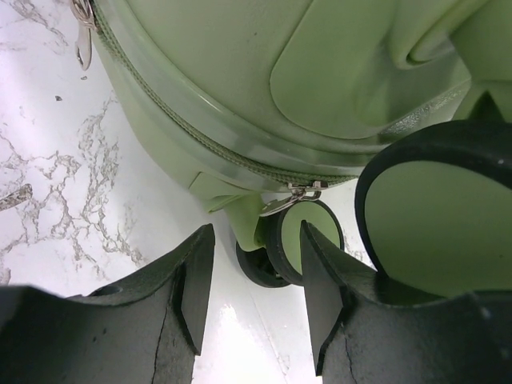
**If a portrait-mode effect kept the foreground crisp and blurred the background, which of the wheel located at column 283, row 235 or the luggage located at column 251, row 98 would end up blurrier?**
the wheel

**If the luggage located at column 251, row 98 and the wheel located at column 283, row 235 were slid sideways until both sat on one line of sight from the camera, which would be hidden behind the other, the wheel located at column 283, row 235 or the luggage located at column 251, row 98?**
the wheel

**Suppose the gripper picks items starting from the bottom of the frame and working up. Which of the luggage located at column 251, row 98 or the wheel located at column 283, row 235 does it pick first?**
the wheel

**If this photo were flipped upside down, would the wheel located at column 283, row 235 appear below the luggage located at column 251, row 98?**
no

